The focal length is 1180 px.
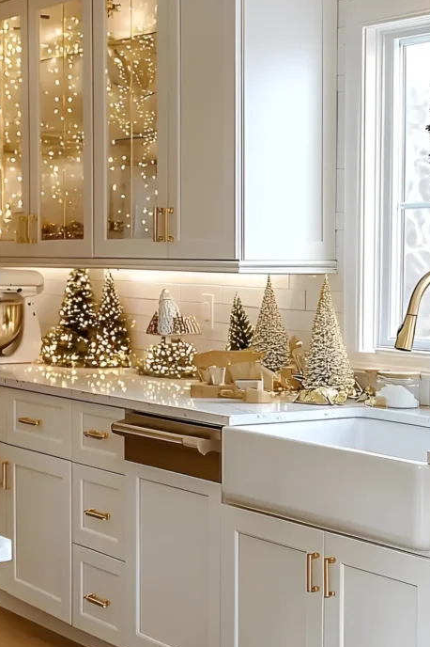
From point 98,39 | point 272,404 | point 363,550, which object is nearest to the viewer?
point 363,550

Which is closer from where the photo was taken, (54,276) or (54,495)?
(54,495)

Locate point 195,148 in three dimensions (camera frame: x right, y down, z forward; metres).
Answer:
(-0.06, -0.58, 3.96)

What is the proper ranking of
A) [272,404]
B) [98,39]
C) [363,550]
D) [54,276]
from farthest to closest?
1. [54,276]
2. [98,39]
3. [272,404]
4. [363,550]

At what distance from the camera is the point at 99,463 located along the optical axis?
157 inches

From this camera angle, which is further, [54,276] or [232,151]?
[54,276]

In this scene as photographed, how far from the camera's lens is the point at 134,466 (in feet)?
12.4

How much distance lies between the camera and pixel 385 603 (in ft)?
9.47

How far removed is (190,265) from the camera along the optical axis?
4005mm

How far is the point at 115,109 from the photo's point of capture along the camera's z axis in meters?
4.36

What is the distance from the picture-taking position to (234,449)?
3340mm

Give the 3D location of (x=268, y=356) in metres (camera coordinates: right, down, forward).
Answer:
(0.18, 0.11, 4.04)

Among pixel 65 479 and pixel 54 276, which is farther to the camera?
pixel 54 276

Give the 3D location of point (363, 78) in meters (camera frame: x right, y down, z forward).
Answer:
(0.49, -0.80, 3.90)

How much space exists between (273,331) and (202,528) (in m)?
0.83

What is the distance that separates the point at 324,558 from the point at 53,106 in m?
2.39

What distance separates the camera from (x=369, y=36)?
12.8 feet

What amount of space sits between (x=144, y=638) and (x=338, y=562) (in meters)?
1.02

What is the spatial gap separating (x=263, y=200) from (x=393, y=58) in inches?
24.7

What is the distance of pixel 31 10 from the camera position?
4.79 meters

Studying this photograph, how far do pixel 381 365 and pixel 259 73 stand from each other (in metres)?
1.02

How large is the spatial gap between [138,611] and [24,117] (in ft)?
7.03

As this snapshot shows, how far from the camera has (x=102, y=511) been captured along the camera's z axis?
3980 mm
